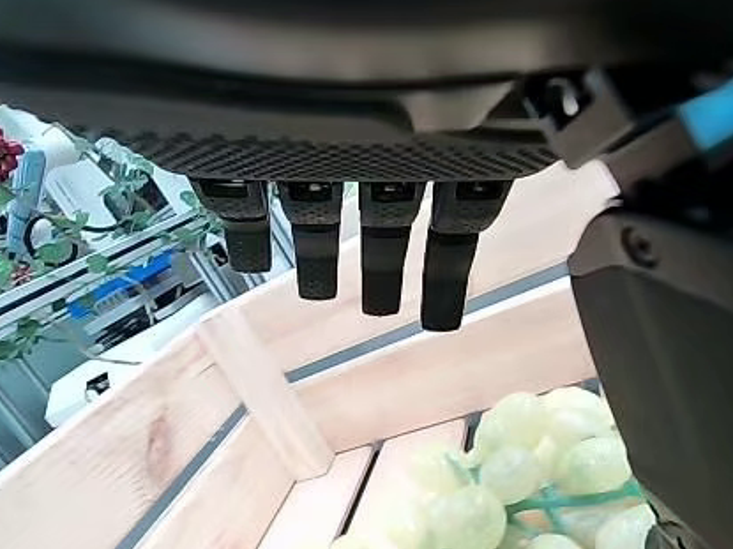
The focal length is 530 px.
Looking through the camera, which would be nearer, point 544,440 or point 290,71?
point 290,71

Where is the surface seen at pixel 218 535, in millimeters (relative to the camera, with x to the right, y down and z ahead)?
(-85, 151, 290)

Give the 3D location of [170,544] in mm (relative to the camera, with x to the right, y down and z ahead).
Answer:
(-103, 142, 262)

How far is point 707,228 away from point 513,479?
0.147 m

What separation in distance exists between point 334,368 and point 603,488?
0.208 meters

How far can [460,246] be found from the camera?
155mm

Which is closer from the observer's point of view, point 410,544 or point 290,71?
point 290,71

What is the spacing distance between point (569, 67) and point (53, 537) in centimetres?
26.9

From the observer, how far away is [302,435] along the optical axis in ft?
1.185

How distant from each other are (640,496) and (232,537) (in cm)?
22.9

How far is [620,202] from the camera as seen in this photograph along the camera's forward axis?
0.064 meters

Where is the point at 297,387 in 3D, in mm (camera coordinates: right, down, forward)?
(-47, 78, 362)

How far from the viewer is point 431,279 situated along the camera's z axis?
6.46 inches

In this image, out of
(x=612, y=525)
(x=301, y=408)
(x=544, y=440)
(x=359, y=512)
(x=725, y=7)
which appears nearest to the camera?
(x=725, y=7)

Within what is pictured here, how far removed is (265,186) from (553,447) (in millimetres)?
137

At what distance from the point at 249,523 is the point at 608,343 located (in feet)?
0.987

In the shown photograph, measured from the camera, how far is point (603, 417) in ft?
0.639

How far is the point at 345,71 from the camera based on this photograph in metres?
0.055

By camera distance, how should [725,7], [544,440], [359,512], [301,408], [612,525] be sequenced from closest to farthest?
[725,7], [612,525], [544,440], [359,512], [301,408]

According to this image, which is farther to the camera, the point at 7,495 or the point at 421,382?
the point at 421,382

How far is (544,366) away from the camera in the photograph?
0.304 meters

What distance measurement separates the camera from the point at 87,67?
0.055m

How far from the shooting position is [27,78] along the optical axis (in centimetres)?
5.5
